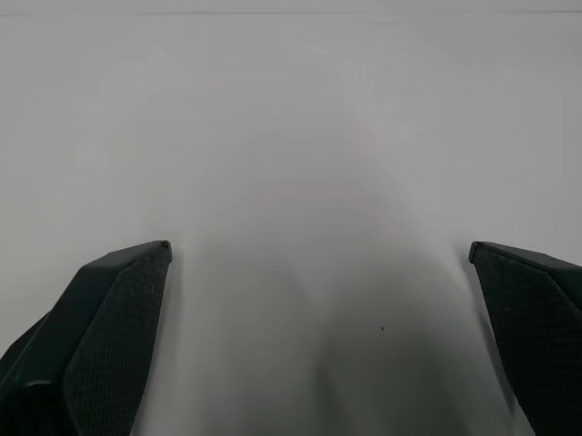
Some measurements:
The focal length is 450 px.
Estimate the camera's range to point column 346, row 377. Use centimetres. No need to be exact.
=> 9 centimetres.
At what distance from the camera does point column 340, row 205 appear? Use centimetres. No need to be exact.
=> 12 centimetres.
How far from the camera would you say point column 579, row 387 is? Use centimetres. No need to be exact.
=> 6 centimetres.
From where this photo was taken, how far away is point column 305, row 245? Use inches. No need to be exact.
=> 4 inches.
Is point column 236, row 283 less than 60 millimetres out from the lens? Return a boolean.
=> False
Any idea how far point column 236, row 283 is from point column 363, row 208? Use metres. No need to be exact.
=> 0.04 metres.
